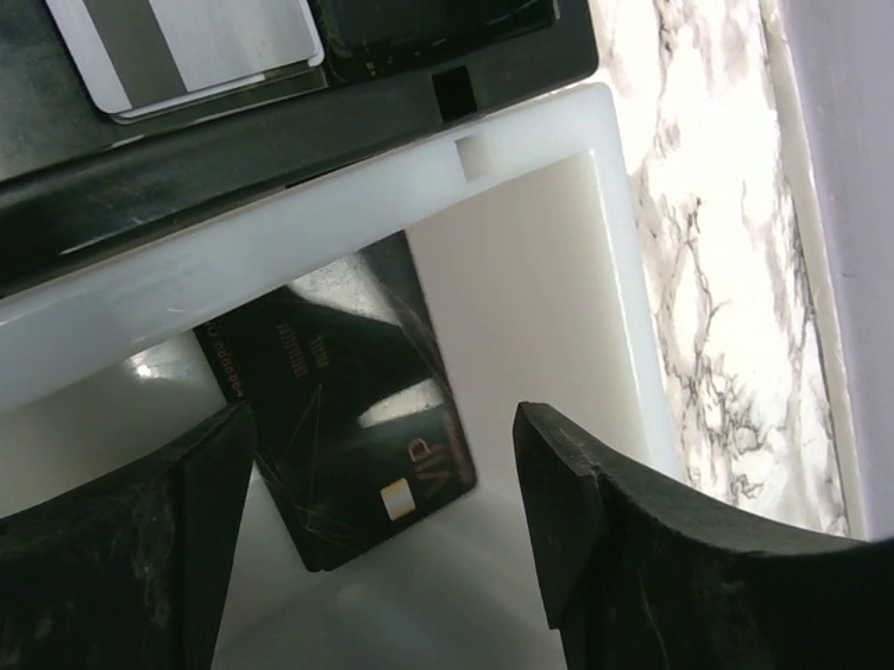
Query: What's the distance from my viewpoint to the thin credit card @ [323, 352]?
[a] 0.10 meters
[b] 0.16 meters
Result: b
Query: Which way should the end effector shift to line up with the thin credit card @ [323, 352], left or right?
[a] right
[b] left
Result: b
